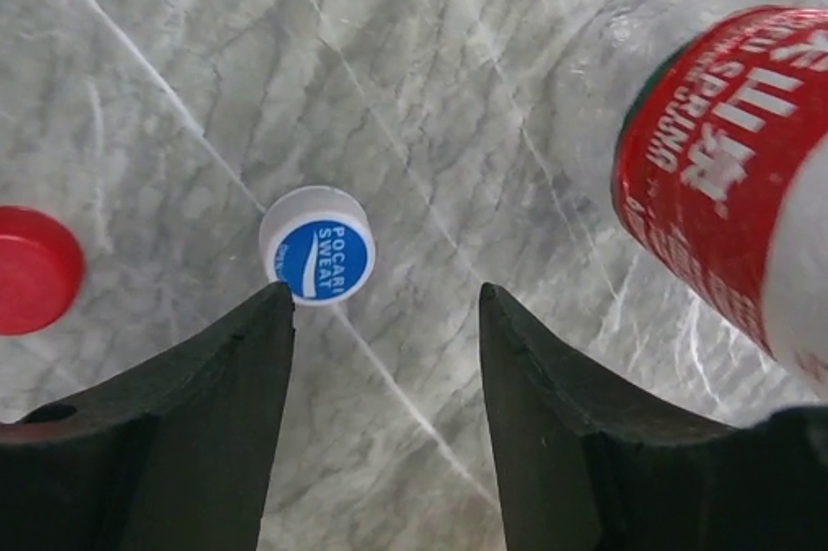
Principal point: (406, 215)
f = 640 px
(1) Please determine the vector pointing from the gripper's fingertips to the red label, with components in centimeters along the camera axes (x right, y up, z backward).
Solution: (6.0, 3.0, 3.7)
